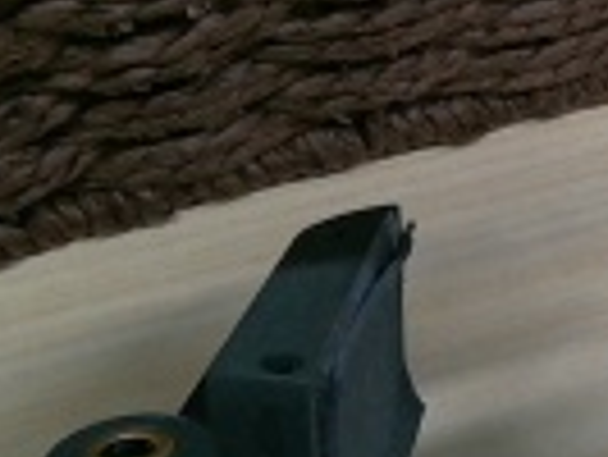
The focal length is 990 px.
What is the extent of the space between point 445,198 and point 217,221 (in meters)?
0.032

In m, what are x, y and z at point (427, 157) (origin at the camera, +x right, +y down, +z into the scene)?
(0.018, -0.010, 0.145)

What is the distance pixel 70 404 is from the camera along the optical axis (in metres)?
0.130

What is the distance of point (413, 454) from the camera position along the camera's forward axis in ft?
0.410

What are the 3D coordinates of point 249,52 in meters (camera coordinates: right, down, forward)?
(-0.005, -0.020, 0.118)

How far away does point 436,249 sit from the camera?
0.454 feet

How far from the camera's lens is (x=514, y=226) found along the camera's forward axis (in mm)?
140

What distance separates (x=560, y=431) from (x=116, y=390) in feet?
0.185

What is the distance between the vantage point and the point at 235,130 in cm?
13.0

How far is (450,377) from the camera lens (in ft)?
0.426

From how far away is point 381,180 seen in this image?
144 millimetres

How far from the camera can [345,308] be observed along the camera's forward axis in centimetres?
8.5

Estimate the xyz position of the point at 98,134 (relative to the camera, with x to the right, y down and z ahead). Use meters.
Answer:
(-0.023, -0.011, 0.124)

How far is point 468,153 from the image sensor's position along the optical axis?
0.477 feet
